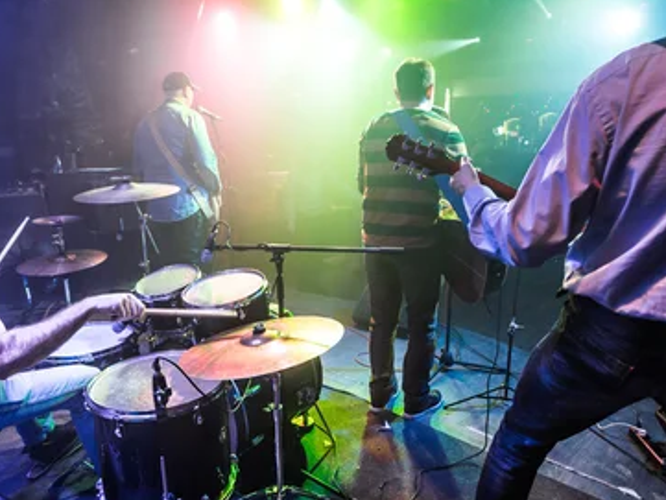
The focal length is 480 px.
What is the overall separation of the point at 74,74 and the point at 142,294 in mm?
5987

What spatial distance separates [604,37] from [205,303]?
440 inches

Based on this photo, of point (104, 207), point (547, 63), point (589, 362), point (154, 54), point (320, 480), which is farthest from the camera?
point (547, 63)

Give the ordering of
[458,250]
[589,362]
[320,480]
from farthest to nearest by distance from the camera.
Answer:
1. [458,250]
2. [320,480]
3. [589,362]

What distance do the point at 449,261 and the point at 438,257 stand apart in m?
0.22

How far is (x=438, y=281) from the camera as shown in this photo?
11.0 ft

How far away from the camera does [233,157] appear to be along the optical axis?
32.0ft

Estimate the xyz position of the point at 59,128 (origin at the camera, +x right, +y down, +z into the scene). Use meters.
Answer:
(-4.11, -1.83, 7.34)

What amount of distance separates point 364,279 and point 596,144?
563cm

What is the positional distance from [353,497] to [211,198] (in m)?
3.80

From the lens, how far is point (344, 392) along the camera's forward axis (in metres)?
3.97

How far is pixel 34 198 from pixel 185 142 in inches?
88.7

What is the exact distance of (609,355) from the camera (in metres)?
1.48

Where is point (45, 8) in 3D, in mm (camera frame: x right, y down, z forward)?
(-4212, -3540, 7127)

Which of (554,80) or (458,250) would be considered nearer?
(458,250)

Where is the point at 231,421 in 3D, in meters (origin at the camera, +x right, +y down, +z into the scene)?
(-0.54, 0.91, 2.58)

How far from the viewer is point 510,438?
1.80 meters

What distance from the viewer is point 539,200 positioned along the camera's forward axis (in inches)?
57.1

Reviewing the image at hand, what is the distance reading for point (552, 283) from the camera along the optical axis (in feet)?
23.1

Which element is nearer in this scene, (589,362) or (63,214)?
(589,362)

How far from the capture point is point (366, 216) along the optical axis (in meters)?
3.42

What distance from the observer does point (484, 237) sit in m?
1.66

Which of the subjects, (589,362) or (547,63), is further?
(547,63)
